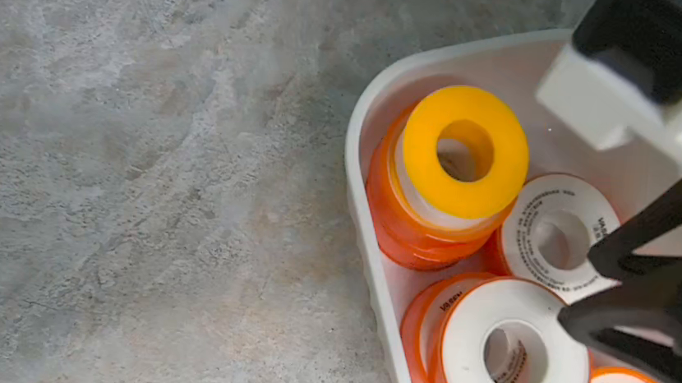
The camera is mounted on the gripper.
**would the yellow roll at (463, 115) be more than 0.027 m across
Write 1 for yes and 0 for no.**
1

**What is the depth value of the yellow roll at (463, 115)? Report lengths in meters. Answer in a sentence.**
From the viewpoint of this photo, the yellow roll at (463, 115) is 0.249 m away.

